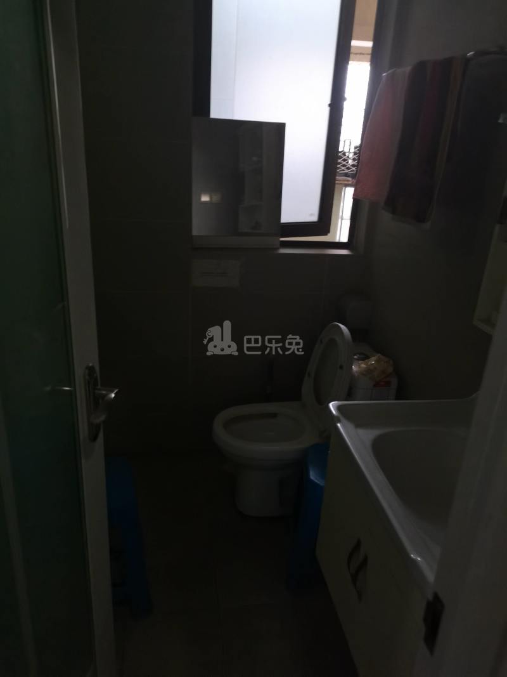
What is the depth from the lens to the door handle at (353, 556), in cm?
115.9
